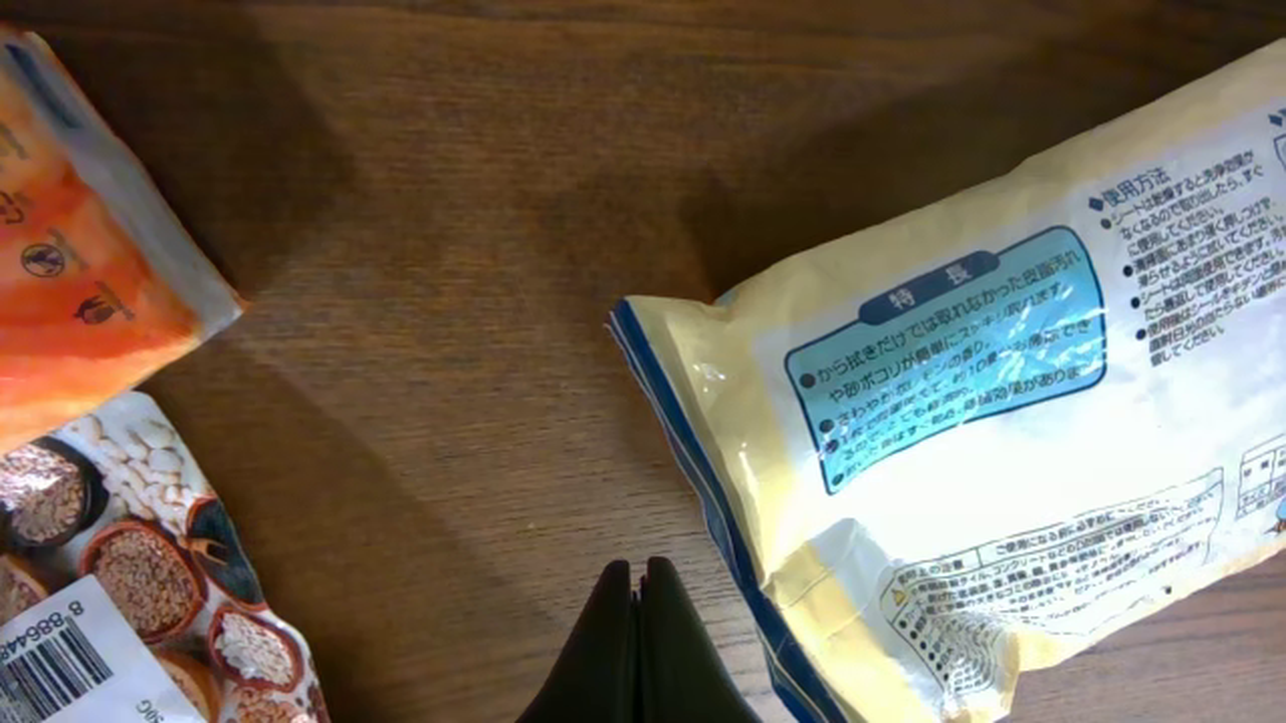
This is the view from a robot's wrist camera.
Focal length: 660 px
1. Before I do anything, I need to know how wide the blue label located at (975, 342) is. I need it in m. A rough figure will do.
It's about 0.03 m across.
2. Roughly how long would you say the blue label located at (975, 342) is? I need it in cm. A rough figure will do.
6 cm end to end.
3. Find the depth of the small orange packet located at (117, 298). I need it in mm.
It's 88 mm away.
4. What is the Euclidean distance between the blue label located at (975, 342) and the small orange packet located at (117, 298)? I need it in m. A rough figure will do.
Estimated: 0.13 m.
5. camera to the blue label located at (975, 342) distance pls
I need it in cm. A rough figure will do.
12 cm or so.
